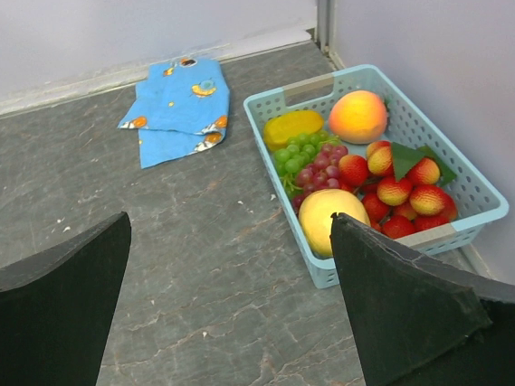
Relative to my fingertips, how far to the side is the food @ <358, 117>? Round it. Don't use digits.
right eighteen centimetres
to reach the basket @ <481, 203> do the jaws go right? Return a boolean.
true
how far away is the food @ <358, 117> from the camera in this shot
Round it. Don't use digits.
forty-nine centimetres
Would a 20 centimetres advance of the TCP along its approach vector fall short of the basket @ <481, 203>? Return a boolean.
false
